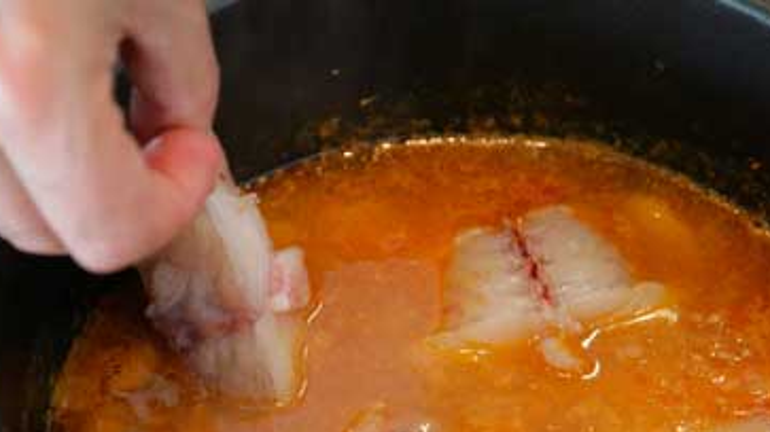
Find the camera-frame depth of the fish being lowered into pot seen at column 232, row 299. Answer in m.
Around 0.622 metres.
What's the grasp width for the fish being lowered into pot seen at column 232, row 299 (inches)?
Around 1.8 inches.
